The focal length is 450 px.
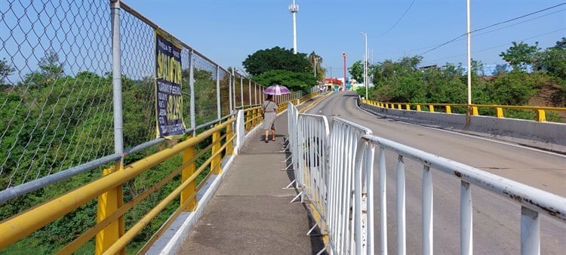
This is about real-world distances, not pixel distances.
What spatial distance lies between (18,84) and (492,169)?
8875mm

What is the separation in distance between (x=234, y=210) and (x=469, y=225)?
504 centimetres

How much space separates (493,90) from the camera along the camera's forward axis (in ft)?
134

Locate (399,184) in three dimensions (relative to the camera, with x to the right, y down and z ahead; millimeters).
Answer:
(612, 299, 2342)

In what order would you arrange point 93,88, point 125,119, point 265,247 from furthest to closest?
point 265,247 > point 125,119 > point 93,88

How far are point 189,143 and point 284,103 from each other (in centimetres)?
4302

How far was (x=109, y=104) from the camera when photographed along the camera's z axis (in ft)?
11.8

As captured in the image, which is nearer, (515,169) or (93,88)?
(93,88)

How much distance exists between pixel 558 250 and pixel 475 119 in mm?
15451

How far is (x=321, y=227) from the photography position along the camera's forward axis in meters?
5.30

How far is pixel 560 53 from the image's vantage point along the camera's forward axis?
165 feet

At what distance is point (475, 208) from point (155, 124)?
4051 mm

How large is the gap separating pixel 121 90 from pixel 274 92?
1588cm

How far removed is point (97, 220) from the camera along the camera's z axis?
10.5ft

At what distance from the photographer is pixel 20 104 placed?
90.3 inches

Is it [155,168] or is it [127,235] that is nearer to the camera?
[127,235]

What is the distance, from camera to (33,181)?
212cm

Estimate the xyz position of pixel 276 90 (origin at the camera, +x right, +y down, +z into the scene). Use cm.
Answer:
(-28, -164, 1959)

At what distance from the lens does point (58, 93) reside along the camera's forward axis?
8.58 feet

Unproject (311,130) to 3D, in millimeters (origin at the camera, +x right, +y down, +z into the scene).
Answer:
(390, 47, 6141)

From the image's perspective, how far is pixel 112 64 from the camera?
320 centimetres

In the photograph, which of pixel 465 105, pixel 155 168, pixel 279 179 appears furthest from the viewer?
pixel 465 105

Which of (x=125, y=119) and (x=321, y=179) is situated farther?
(x=321, y=179)
